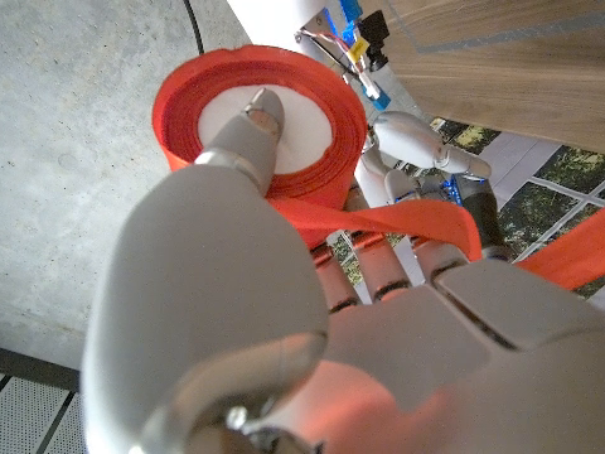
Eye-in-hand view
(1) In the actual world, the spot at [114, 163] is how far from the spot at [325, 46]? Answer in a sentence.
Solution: The actual distance between the spot at [114, 163] and the spot at [325, 46] is close to 34 inches.
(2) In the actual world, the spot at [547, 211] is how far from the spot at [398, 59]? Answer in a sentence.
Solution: The actual distance between the spot at [547, 211] and the spot at [398, 59] is close to 21 inches.
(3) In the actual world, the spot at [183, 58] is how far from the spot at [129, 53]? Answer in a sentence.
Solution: The actual distance between the spot at [183, 58] and the spot at [129, 53] is close to 5 inches.
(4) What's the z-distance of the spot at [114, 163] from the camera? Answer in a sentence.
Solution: Looking through the camera, the spot at [114, 163] is about 34 inches away.
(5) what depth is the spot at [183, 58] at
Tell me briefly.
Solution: The depth of the spot at [183, 58] is 31 inches.
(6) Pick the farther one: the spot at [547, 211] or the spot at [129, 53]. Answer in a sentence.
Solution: Seen from the camera, of the spot at [547, 211] and the spot at [129, 53] the further one is the spot at [129, 53].
